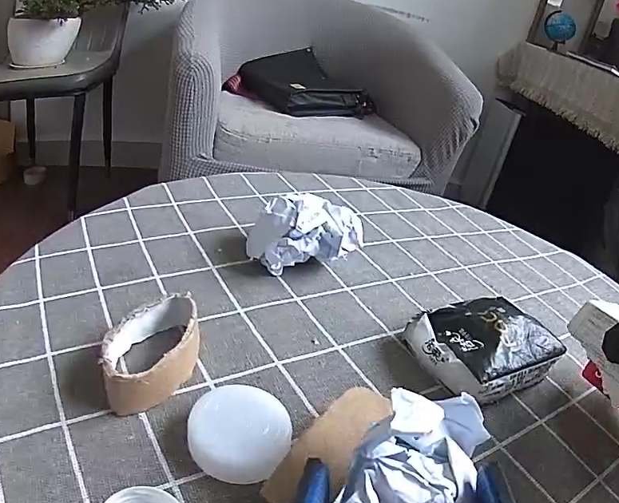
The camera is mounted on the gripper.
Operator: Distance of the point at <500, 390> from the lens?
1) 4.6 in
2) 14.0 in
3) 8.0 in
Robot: 3
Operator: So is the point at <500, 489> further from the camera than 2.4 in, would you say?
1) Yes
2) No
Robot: 1
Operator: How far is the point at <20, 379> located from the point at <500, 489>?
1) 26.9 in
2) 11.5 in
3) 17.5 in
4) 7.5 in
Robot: 4
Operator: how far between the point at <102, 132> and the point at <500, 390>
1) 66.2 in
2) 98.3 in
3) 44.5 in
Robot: 1
